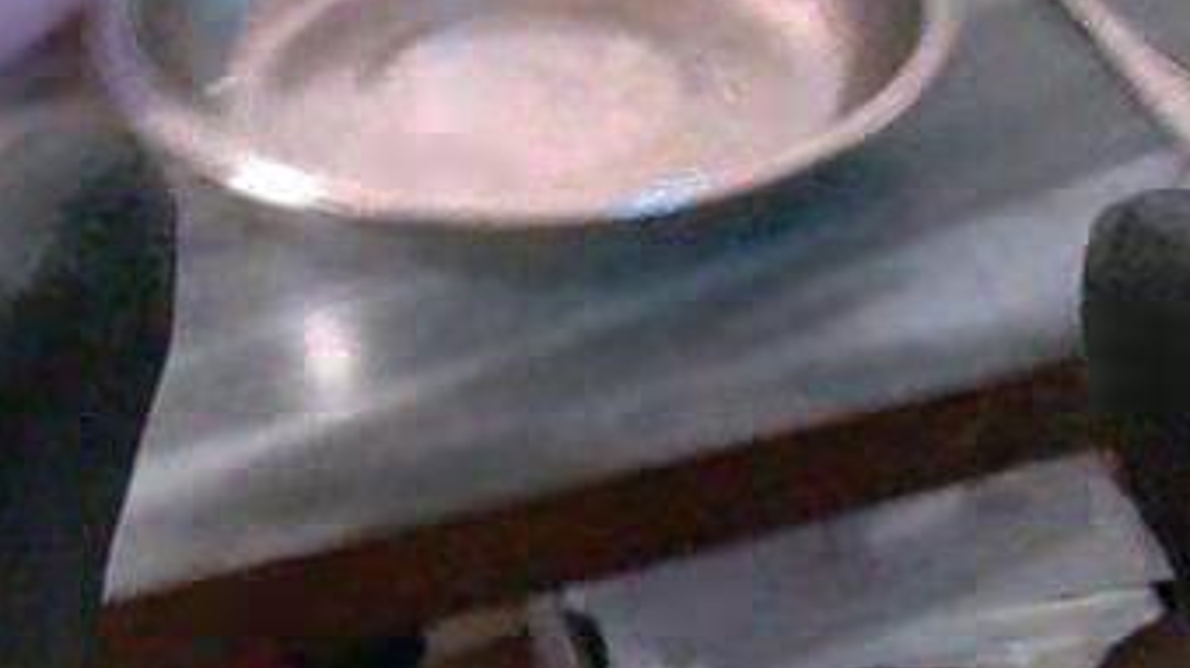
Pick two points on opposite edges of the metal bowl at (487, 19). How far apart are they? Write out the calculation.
Physical size ~ 15.1 cm
Endpoints: (103, 19), (953, 19)
Apparent size = 953 - 103 = 850 px
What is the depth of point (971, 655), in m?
0.74
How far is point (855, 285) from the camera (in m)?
0.23
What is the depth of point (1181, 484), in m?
0.09
